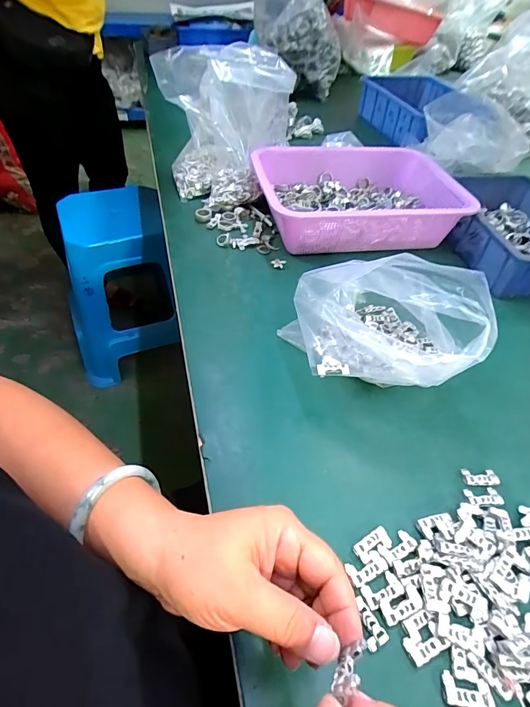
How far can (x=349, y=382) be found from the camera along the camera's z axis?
1.416ft

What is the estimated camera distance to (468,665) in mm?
264

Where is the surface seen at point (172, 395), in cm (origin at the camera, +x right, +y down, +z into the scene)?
(-29.8, 13.4, 129.8)

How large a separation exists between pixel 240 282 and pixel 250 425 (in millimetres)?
214

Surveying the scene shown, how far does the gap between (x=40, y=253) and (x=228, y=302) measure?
144.5 centimetres

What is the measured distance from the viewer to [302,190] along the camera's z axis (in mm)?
622

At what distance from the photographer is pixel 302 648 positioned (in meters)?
0.191

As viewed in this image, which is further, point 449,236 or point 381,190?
point 381,190

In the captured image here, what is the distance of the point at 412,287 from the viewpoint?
399 mm

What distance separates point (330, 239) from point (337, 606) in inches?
18.25

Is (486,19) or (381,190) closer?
(381,190)

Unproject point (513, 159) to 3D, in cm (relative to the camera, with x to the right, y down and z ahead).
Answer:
(42.0, -32.7, 67.9)

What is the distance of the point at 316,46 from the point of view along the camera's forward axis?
3.440ft

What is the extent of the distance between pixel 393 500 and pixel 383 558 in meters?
0.051

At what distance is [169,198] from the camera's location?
0.666 m

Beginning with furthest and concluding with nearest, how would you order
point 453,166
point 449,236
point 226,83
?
point 453,166, point 449,236, point 226,83

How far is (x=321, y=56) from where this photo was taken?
1075 mm

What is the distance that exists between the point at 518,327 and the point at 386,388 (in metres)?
0.226

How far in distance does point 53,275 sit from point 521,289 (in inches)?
58.53

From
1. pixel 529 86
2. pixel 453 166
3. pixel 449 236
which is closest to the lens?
pixel 449 236

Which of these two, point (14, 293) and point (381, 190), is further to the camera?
point (14, 293)

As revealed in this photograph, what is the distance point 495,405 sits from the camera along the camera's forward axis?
0.427 meters

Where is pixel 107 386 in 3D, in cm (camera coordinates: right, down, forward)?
(-50.5, 10.4, 128.7)
